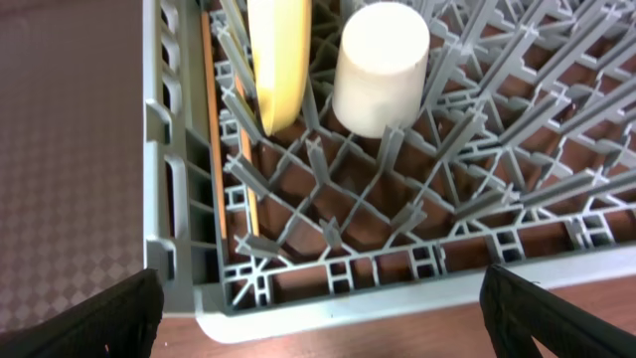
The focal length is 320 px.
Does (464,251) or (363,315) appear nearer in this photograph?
(363,315)

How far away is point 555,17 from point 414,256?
0.274 m

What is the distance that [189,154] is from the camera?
0.264 meters

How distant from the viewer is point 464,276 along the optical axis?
0.243 m

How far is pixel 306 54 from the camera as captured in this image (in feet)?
0.580

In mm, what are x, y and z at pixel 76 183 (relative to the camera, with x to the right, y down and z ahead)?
(-240, 6, 321)

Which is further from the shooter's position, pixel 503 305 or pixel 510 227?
pixel 510 227

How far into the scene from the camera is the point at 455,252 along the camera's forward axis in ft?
0.865

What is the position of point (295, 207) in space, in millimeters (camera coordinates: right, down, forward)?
(-18, 27, 293)

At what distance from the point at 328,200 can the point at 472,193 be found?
124mm

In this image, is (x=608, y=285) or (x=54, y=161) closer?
(x=608, y=285)

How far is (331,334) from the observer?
0.842 feet

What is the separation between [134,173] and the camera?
1.041ft

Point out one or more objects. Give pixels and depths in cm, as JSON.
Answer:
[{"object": "cup", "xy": [379, 68], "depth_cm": 20.8}, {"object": "plate", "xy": [273, 60], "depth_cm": 17.3}, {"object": "chopsticks", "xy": [215, 129], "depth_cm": 30.3}]

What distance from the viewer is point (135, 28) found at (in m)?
0.370

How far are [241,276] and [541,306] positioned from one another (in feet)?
0.764

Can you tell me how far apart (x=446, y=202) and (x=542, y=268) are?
8.2 cm

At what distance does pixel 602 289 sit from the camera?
0.245 metres
